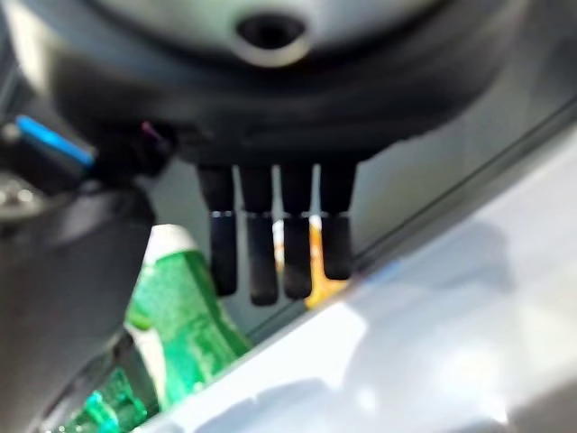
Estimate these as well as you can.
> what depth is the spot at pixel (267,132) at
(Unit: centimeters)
6.2 cm
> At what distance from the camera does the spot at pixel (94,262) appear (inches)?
2.5 in
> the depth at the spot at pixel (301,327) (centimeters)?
7.5 cm
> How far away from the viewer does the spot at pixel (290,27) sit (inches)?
1.6 in
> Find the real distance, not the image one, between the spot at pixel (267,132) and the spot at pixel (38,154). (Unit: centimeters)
8.4 cm
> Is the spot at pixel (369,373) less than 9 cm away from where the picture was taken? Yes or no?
yes
